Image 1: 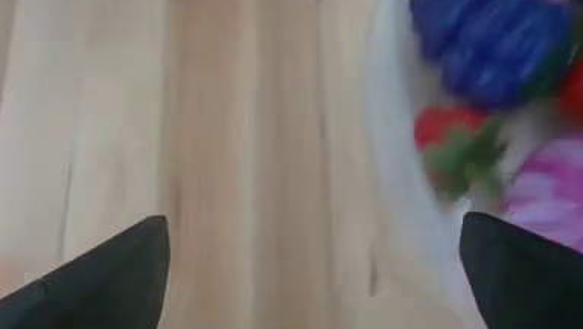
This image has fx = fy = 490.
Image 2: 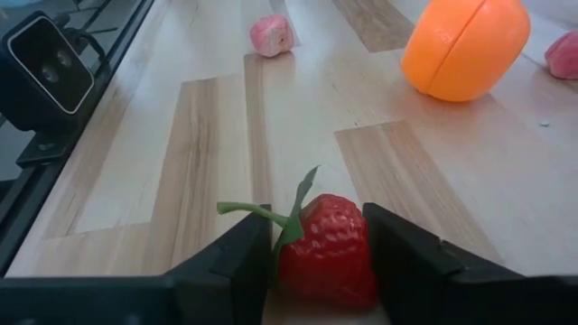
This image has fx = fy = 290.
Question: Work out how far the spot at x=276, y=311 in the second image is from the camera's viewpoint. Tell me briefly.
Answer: 9.1cm, roughly.

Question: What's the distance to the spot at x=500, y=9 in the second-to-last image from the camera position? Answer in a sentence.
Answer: I'd estimate 17.2cm.

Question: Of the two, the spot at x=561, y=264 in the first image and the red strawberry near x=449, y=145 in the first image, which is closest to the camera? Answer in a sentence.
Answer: The spot at x=561, y=264 in the first image is closer to the camera.

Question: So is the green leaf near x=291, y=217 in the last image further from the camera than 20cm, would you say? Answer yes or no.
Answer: no

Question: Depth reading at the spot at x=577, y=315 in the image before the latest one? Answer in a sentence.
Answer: I'd say 7.4cm.

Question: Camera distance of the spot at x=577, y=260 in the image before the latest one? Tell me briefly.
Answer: Close to 8.2cm.

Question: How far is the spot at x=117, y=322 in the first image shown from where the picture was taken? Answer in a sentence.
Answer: Its depth is about 7.8cm.

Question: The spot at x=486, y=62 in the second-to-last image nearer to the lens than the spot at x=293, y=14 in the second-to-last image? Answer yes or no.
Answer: yes

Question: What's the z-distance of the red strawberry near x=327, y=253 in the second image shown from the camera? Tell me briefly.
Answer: Close to 8.4cm.

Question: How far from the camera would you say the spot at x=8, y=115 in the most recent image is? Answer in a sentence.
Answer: The depth is 14.5cm.

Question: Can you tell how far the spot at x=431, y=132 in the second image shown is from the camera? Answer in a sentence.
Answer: I'd estimate 13.9cm.

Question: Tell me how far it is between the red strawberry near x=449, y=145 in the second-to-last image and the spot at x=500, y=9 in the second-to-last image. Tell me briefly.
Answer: Just about 5.0cm.

